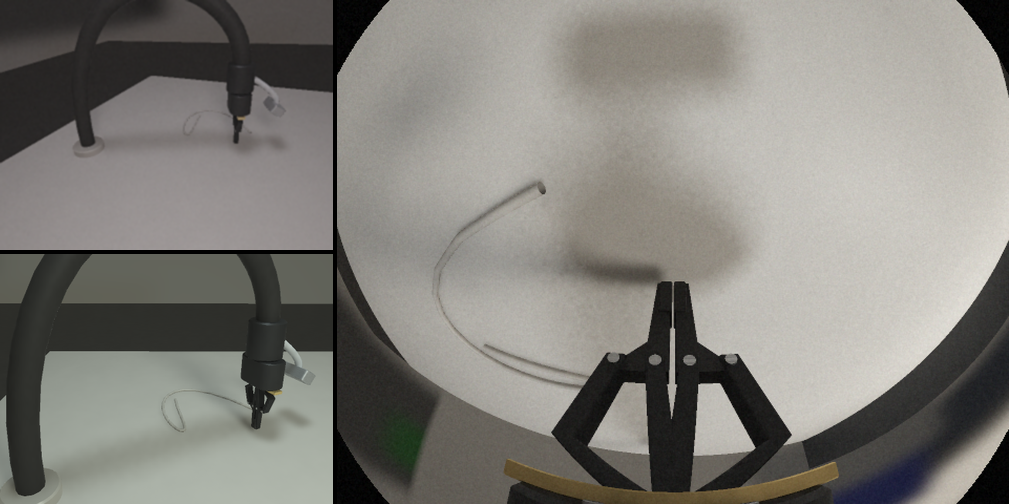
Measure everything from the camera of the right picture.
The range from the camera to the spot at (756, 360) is 18.8 centimeters.
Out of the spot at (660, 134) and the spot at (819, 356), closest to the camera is the spot at (660, 134).
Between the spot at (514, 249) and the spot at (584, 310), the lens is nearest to the spot at (514, 249).
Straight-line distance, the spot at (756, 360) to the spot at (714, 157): 17.6 centimeters.
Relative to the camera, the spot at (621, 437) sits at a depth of 33.8 centimeters.
